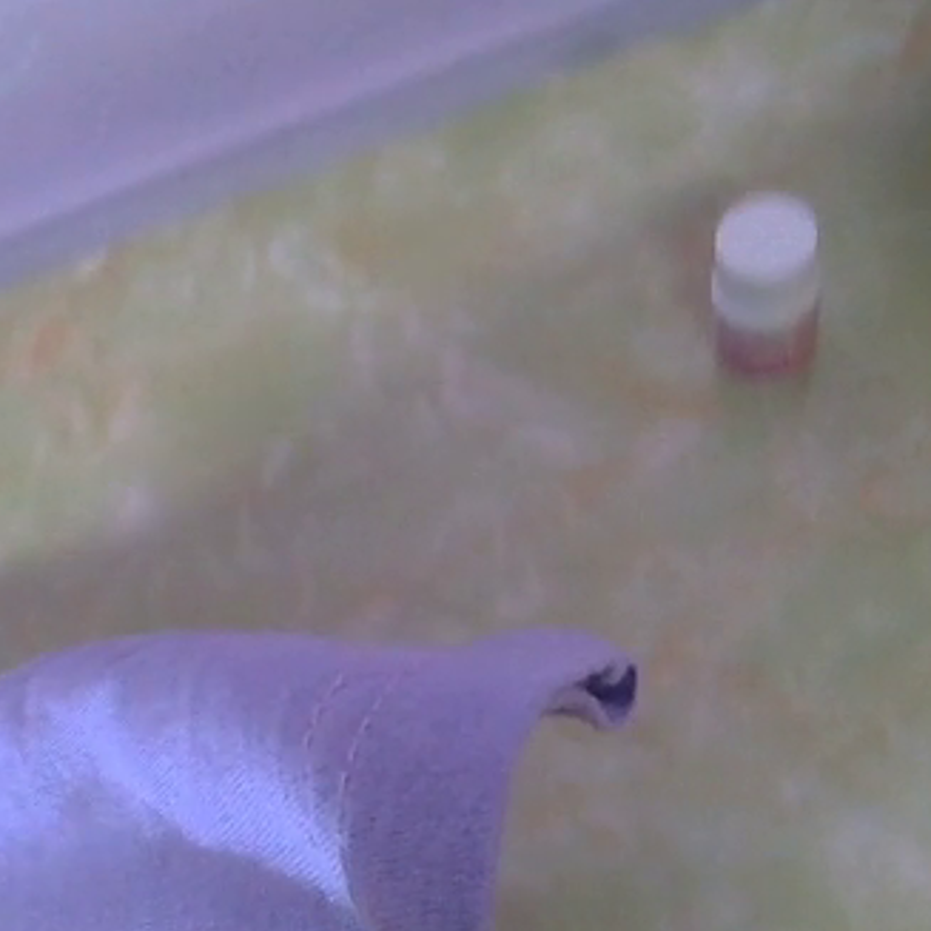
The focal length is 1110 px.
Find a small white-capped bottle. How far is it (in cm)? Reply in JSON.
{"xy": [767, 283], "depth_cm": 28.1}
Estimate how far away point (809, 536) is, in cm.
30.3
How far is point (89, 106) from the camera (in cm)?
40.1
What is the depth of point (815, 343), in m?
0.315
